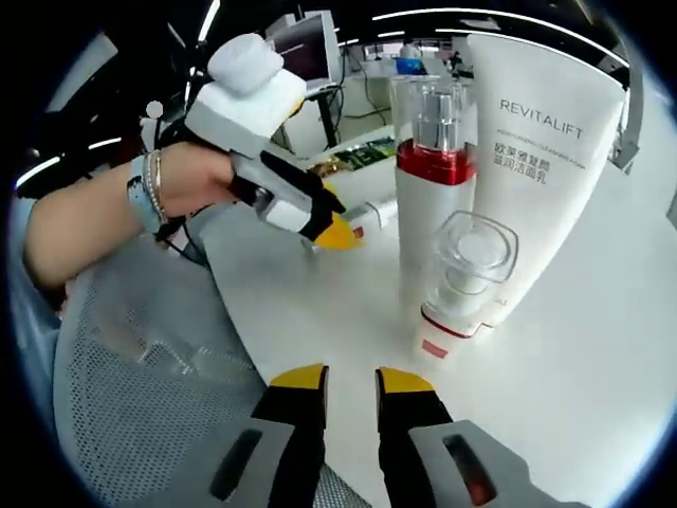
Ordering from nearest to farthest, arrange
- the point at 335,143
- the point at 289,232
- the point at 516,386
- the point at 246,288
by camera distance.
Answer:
the point at 516,386
the point at 246,288
the point at 289,232
the point at 335,143

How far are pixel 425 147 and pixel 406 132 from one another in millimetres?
13

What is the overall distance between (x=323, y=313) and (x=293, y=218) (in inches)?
3.43

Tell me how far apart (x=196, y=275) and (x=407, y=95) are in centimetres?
29.2

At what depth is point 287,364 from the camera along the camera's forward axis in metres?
0.169

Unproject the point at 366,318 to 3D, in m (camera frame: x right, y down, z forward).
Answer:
(0.012, 0.045, 0.184)

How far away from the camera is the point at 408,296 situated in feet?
0.601

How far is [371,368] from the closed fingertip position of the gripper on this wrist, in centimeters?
3.7

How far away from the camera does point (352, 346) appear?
0.171 metres

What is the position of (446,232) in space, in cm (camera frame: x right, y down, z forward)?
(3.2, -1.1, 7.2)

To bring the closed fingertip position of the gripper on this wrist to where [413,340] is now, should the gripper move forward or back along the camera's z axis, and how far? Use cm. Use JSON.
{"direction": "forward", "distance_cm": 3.7}

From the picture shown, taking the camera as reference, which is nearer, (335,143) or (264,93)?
(264,93)

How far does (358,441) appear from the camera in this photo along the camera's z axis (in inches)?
4.78

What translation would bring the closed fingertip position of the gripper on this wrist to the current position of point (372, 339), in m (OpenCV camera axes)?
(0.005, 0.004, 0.044)

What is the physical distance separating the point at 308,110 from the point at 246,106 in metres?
1.869

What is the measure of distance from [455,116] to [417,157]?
0.028 metres

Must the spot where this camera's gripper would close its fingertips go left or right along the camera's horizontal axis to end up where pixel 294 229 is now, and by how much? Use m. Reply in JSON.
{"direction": "left", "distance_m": 0.056}

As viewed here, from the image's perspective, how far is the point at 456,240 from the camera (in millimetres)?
69

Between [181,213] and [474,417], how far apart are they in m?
0.264

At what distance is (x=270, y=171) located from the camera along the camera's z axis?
14.5cm

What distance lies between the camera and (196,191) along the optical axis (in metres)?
0.122

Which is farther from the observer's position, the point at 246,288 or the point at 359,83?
the point at 359,83

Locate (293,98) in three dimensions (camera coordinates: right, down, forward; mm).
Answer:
(-37, -105, 109)

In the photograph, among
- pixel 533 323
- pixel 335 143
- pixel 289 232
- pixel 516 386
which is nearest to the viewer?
pixel 516 386

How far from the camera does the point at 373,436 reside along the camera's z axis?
0.122m

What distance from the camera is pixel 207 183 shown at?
0.122m

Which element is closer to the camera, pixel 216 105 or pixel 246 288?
pixel 216 105
